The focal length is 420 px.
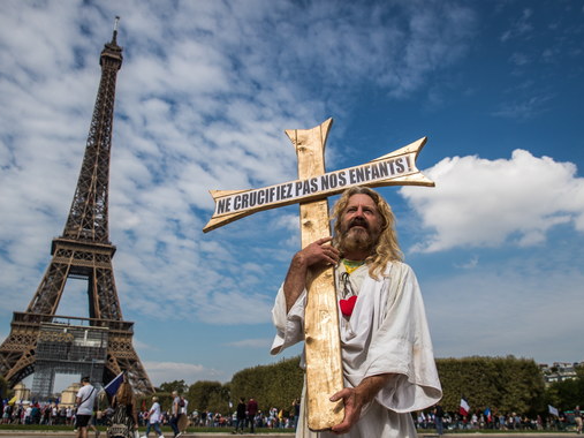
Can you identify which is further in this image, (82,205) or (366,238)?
(82,205)

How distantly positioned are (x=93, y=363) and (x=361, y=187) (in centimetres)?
3741

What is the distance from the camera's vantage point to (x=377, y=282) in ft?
6.40

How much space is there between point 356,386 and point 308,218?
1028 mm

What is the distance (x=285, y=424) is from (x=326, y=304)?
105 ft

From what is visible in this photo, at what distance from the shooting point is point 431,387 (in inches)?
67.4

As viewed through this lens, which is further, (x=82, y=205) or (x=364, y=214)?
(x=82, y=205)

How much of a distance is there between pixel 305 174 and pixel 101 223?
135ft

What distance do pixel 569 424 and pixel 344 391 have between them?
49304 mm

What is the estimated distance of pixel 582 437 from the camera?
661 inches

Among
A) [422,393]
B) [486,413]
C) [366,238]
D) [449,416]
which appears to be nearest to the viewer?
[422,393]

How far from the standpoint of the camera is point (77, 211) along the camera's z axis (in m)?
39.4

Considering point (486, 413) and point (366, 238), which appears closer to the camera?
point (366, 238)

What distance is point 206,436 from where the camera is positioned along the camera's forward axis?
14623mm

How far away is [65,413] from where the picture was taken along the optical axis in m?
26.8

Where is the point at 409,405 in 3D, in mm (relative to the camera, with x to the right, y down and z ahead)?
(461, 729, 1670)

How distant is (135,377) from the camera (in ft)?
108

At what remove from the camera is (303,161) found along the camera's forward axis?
272 cm

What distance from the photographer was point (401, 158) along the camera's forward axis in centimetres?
248

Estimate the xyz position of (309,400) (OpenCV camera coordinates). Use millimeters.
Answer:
(76, 795, 1858)

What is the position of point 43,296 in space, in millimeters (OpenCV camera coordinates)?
(-20500, 6410, 34498)

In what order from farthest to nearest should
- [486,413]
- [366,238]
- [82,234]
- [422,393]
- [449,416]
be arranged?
[82,234] → [449,416] → [486,413] → [366,238] → [422,393]

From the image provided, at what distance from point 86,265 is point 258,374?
17523mm
